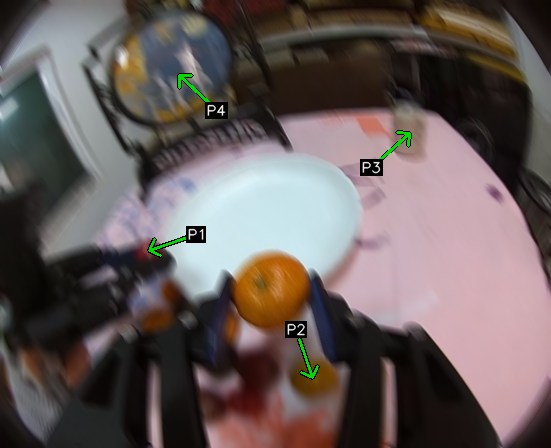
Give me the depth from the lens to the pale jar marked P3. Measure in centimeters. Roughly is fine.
27 cm.
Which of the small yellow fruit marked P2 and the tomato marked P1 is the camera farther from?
The tomato.
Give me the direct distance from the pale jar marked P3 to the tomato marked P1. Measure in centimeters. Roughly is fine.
39 cm.
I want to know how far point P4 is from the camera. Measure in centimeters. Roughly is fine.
35 cm.
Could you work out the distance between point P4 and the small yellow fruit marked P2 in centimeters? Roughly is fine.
54 cm.
